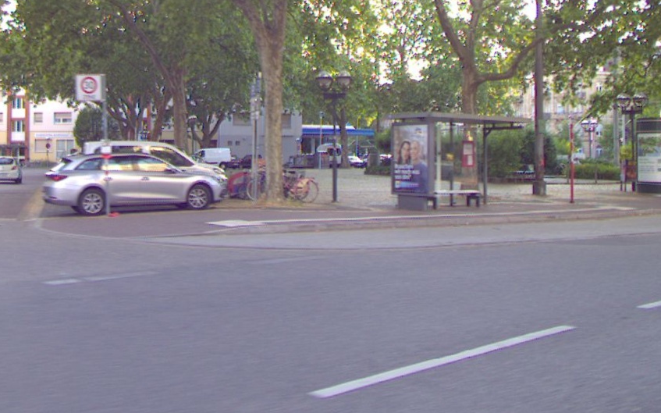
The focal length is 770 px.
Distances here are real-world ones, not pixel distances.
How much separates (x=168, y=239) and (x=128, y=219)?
2.80 meters

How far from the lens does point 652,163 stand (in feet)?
99.2

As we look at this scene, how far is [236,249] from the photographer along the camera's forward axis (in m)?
10.4

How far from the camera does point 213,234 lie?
1222cm

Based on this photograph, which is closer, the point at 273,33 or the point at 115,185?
the point at 115,185

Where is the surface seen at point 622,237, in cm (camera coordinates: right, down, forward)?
(471, 45, 1380)

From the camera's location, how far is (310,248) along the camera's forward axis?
1076 centimetres

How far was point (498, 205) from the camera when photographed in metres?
20.0

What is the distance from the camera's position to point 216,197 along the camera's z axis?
20.3 m

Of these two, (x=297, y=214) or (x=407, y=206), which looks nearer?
(x=297, y=214)

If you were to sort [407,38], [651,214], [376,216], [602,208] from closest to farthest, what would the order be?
[376,216], [651,214], [602,208], [407,38]

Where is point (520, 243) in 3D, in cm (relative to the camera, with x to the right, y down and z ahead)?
(283, 51, 1251)

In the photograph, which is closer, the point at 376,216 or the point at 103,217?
the point at 103,217

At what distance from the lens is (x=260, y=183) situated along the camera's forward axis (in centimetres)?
2127

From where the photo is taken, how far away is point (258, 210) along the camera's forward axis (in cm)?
1577

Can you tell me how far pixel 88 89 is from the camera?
1697 centimetres

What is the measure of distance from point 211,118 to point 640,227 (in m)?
65.1

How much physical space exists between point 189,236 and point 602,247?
6.11 meters

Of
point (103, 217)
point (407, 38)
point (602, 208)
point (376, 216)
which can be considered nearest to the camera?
point (103, 217)

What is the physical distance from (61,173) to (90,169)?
721 mm

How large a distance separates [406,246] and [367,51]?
68.2m

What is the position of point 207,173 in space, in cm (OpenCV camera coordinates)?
(-309, -77, 1897)

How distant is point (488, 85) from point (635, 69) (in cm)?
3512
